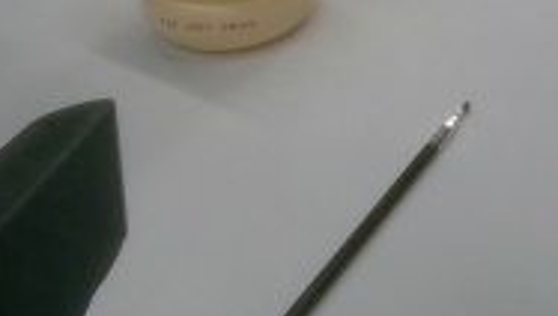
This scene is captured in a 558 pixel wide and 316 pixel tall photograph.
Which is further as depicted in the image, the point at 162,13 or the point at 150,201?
the point at 162,13

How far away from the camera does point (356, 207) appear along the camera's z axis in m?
0.264

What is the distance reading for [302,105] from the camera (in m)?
0.318

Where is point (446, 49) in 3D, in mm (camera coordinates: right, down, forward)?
(90, -58, 341)

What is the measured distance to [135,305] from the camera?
0.243m

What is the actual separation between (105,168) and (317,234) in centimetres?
17.3

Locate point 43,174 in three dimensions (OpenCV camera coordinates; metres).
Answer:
(-0.027, 0.002, 0.076)

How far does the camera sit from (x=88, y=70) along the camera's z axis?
36.5 cm

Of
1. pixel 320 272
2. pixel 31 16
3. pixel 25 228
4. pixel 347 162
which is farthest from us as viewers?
pixel 31 16

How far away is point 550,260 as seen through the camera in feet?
0.770

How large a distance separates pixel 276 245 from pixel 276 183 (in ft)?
0.113

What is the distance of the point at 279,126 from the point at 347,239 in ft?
0.253

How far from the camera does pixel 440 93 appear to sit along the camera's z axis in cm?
31.2

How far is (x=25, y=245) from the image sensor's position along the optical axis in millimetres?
72

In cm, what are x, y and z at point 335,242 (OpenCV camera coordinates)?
(2.2, 3.2, 25.3)

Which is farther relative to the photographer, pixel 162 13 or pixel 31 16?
pixel 31 16

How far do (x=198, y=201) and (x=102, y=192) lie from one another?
0.189 m

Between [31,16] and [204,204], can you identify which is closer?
[204,204]

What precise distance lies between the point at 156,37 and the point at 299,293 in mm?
205

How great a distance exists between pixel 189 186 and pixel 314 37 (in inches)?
4.98

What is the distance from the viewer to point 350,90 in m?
0.323

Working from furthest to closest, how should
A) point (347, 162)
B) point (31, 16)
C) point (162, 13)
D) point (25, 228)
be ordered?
point (31, 16), point (162, 13), point (347, 162), point (25, 228)

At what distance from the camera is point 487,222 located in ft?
0.824
